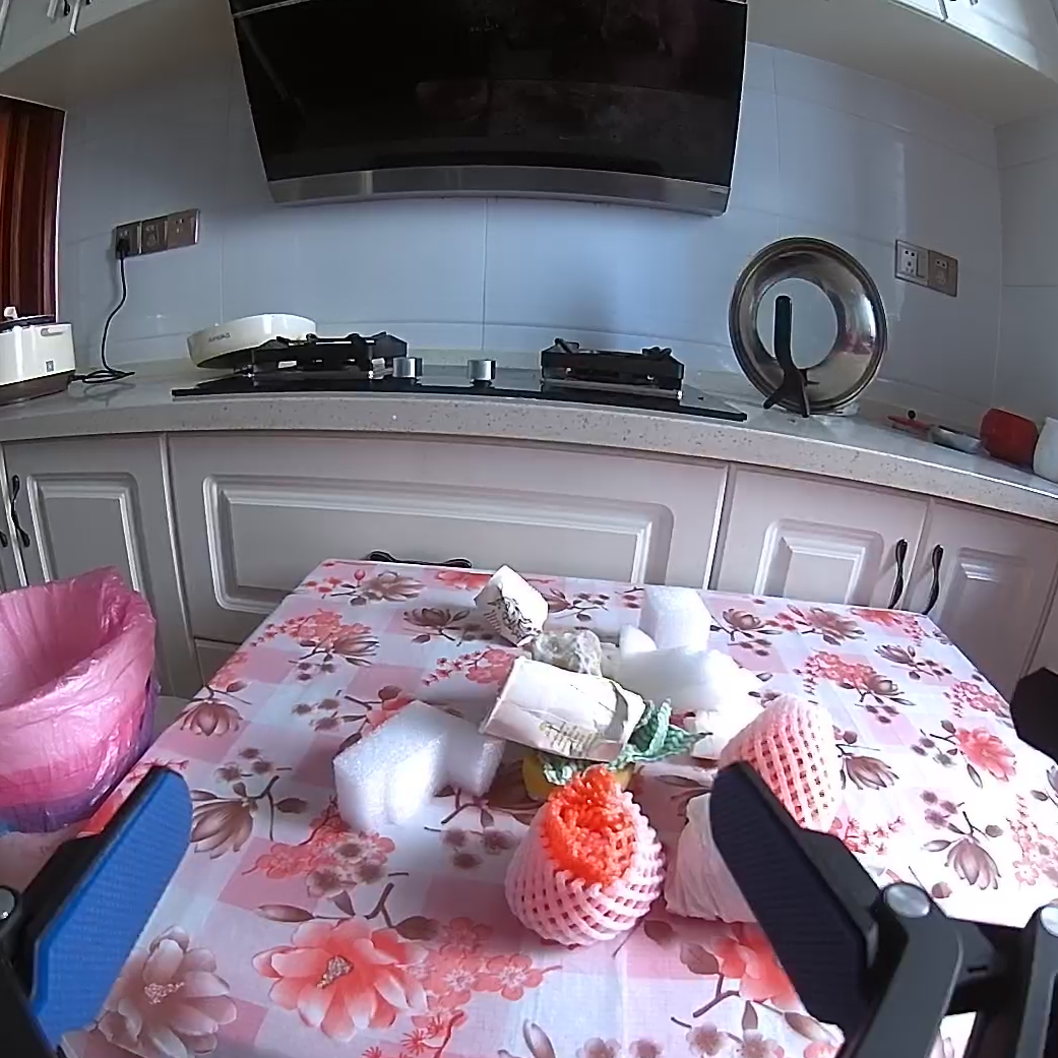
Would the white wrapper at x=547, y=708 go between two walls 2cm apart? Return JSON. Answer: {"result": false}
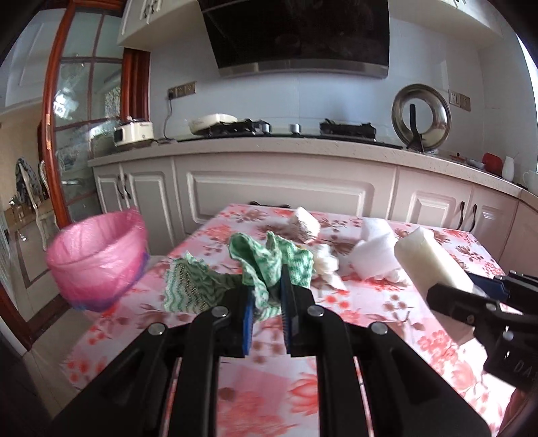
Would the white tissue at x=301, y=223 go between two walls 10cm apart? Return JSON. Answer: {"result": true}
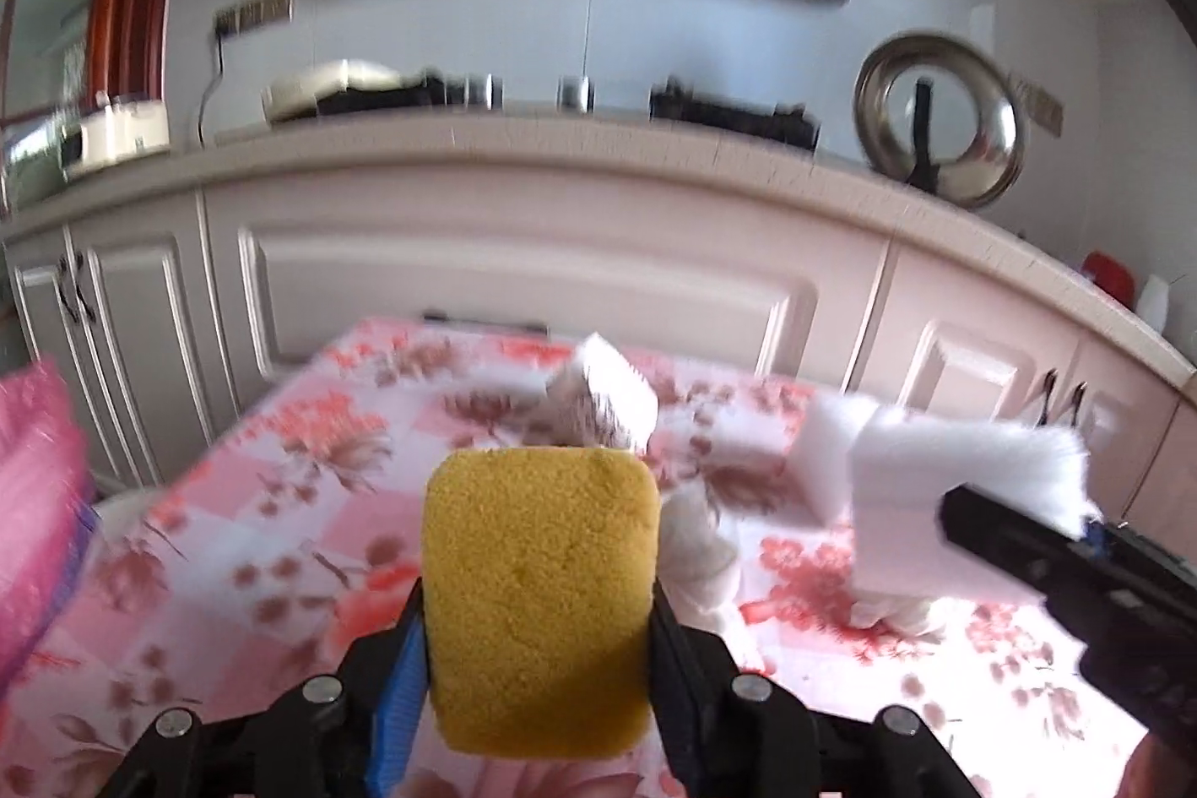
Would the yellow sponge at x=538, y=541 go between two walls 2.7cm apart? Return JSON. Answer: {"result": false}
